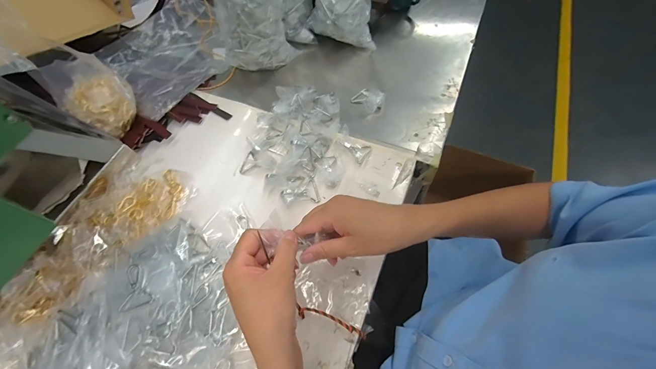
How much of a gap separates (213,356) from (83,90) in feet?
1.715

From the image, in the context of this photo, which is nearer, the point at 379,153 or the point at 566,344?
the point at 566,344

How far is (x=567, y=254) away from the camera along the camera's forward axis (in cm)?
28.2

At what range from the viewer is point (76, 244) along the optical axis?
42.2 cm

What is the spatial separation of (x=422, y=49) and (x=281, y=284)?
62.9 cm

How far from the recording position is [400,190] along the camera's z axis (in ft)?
1.623

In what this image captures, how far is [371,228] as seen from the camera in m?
0.338

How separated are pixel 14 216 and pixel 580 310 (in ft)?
1.671

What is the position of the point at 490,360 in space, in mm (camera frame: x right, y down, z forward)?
(153, 166, 274)

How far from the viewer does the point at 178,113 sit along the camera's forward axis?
583mm

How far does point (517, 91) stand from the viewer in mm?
1488

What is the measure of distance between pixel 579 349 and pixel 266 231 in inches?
11.91

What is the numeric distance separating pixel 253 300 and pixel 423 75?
0.564m

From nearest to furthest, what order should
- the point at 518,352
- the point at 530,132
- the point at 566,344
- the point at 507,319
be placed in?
1. the point at 566,344
2. the point at 518,352
3. the point at 507,319
4. the point at 530,132

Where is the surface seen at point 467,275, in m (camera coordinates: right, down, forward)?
(0.232, 0.151, 0.483)

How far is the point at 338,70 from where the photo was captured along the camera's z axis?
746 millimetres

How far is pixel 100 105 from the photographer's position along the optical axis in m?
0.521

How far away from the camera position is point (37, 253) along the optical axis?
1.402ft

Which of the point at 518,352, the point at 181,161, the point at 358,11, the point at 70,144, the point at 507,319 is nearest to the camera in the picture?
the point at 518,352

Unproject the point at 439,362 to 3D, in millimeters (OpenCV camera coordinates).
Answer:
(123, 196, 321)

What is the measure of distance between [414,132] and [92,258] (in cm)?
56.5

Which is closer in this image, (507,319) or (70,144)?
(507,319)

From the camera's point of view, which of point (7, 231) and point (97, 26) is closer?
point (7, 231)
